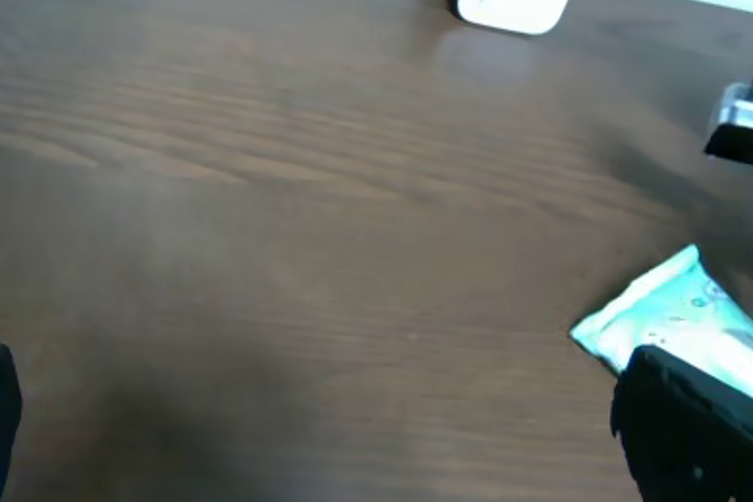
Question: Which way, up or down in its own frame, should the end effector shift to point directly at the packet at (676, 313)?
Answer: The gripper should go down.

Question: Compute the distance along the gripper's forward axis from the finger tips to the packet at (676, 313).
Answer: Roughly 0.169 meters.

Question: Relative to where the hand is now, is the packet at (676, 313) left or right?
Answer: My answer: right.

